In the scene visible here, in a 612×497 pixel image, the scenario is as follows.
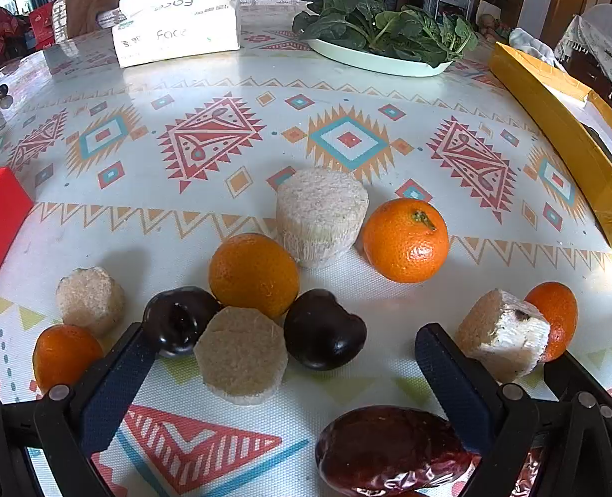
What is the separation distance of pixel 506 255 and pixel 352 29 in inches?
9.86

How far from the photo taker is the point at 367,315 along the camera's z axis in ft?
0.410

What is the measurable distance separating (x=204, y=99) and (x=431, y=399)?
0.817 ft

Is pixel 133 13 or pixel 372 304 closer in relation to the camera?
pixel 372 304

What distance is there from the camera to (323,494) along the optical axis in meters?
0.084

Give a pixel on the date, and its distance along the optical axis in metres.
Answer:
(391, 450), 0.074 metres

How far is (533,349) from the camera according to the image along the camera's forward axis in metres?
0.081

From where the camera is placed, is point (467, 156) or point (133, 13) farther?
point (133, 13)

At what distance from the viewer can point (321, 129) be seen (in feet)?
0.642

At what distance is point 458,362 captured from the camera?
8.3 cm

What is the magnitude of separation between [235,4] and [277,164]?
0.232 meters

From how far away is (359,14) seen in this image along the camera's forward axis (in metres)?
0.239

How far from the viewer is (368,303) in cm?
12.8

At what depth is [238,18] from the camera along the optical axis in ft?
0.842

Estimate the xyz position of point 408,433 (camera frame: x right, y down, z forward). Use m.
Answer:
(0.032, 0.056, 0.078)

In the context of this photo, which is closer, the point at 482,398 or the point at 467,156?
the point at 482,398

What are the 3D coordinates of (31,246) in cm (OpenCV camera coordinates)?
(-16.5, 0.1, 13.1)

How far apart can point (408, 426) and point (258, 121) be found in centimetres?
19.7
